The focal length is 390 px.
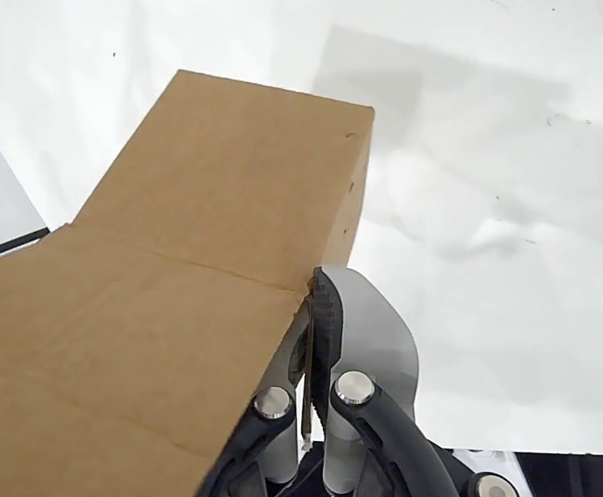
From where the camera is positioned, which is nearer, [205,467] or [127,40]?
[205,467]

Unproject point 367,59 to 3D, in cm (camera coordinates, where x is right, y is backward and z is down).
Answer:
(3.4, -22.3, -10.4)

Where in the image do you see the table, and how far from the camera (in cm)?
(559, 116), 18.1 cm

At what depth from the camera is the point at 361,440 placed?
71 mm

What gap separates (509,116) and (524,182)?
0.034 meters

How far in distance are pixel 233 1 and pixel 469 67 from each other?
0.151 meters

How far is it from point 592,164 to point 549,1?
7.6cm

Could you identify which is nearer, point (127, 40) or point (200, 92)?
point (200, 92)

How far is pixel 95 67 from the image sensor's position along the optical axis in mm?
346

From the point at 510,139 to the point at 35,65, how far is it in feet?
1.379

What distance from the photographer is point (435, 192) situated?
0.752ft

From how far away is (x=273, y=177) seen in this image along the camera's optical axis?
0.131m

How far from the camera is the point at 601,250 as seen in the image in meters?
0.189

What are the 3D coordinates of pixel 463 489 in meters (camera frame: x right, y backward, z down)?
(0.030, -0.066, 0.045)

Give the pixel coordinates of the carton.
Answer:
(71, 359)

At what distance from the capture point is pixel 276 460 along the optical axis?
77 millimetres

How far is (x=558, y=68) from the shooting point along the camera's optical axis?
6.87 inches

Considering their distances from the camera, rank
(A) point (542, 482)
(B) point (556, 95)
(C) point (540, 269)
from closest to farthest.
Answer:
(B) point (556, 95)
(C) point (540, 269)
(A) point (542, 482)

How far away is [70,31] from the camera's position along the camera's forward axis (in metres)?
0.345
